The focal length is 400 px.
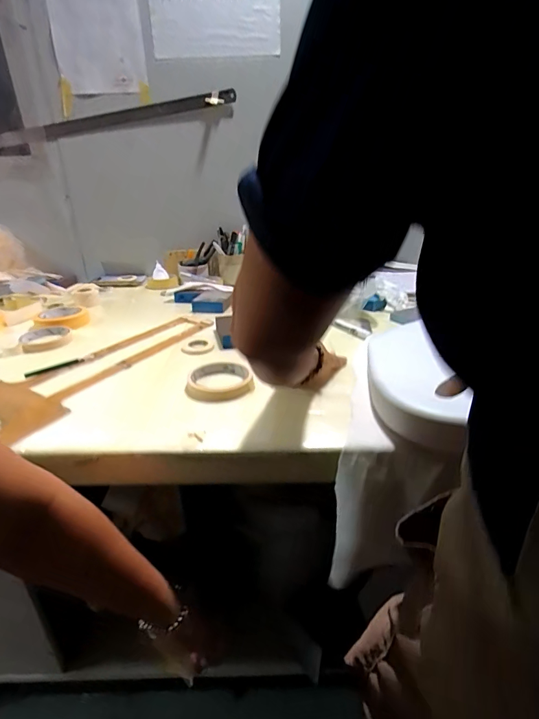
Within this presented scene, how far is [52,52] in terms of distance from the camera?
95.1 cm

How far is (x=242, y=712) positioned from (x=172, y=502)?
49.4 cm

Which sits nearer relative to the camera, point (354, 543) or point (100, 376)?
point (354, 543)

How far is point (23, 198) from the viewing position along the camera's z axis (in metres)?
1.127

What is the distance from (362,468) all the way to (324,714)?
2.365 feet

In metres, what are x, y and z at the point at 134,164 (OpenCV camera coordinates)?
(-0.363, -0.523, 1.079)

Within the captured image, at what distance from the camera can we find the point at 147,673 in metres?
0.824

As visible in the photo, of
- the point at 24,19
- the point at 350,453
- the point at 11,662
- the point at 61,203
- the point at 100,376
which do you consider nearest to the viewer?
the point at 350,453

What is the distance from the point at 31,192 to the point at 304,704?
1423mm

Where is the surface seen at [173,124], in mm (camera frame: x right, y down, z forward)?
(-240, -588, 1004)

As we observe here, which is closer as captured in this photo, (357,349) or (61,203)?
(357,349)

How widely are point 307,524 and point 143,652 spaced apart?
0.440 m

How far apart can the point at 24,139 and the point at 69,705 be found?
131.6 cm

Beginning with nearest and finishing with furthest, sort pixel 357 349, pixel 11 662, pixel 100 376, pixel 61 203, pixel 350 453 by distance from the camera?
1. pixel 350 453
2. pixel 100 376
3. pixel 357 349
4. pixel 11 662
5. pixel 61 203

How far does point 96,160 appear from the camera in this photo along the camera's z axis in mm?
1074

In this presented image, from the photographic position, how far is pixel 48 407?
19.91 inches

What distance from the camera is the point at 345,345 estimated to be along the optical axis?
2.340 ft

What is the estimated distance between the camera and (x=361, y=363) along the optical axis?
695 millimetres

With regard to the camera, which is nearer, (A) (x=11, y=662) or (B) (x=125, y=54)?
(A) (x=11, y=662)

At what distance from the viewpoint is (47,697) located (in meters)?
0.838

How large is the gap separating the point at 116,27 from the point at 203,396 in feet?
3.171

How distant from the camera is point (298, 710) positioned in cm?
83.0

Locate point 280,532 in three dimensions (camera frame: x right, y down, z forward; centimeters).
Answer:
(2.0, 33.0, 76.8)
